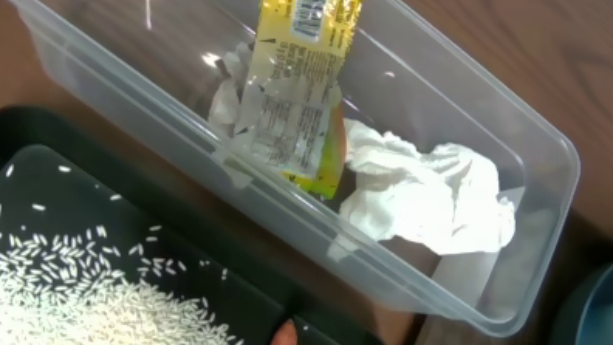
Input: What's the straight distance from the surface at (x=288, y=206) over to the surface at (x=71, y=81)?
Output: 6 in
Input: Check whether the distance from the camera to the surface at (x=434, y=296) is below 7 in. (yes/no)
Output: no
Input: What depth does the camera see the surface at (x=375, y=167) at?
Output: 13 in
Input: From this vantage point, how far off is the surface at (x=288, y=206)?
Output: 10 in
Input: Between the surface at (x=434, y=296) and the surface at (x=375, y=167), what's the distance?
Output: 4 in
Input: Camera-to-surface at (x=71, y=81) range?
Output: 11 in
